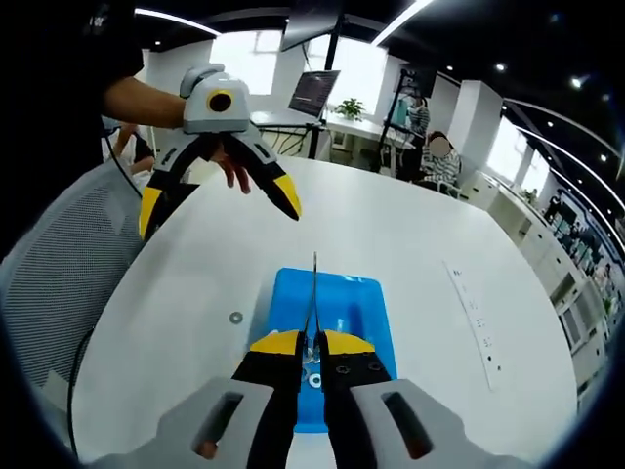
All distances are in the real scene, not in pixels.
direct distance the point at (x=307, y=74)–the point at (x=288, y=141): 2834 mm
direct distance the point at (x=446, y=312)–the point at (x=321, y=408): 251 mm
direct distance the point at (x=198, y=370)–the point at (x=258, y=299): 119 mm
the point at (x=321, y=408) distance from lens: 154 mm
